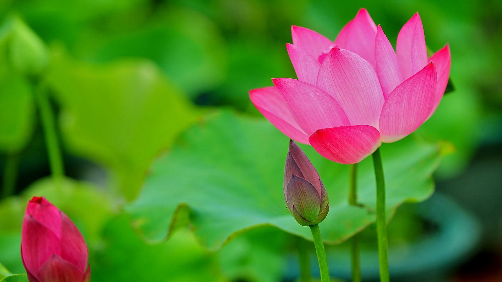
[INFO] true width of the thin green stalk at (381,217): 0.7 cm
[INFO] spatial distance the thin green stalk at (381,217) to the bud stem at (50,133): 58.1 cm
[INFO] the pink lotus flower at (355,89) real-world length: 16.3 cm
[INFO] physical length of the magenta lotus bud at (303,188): 7.1 cm
